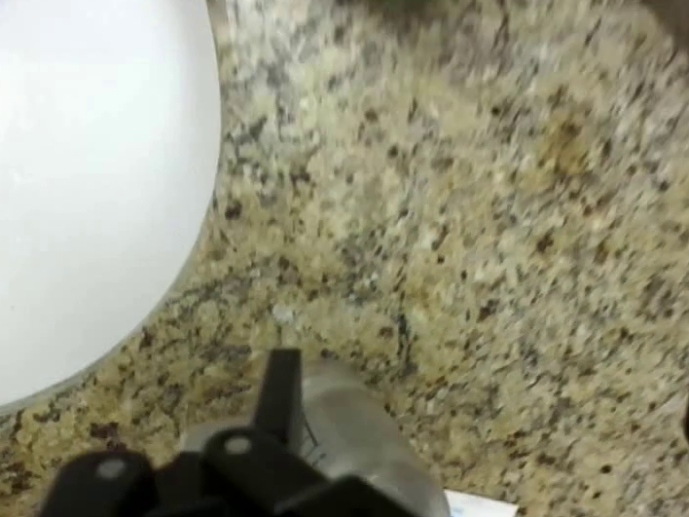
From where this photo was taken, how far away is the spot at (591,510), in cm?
43.4 centimetres.

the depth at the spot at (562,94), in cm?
37.2 centimetres.

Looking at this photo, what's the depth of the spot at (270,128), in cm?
33.6 centimetres.

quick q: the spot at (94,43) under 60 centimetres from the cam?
Yes.

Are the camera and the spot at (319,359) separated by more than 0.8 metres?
No.

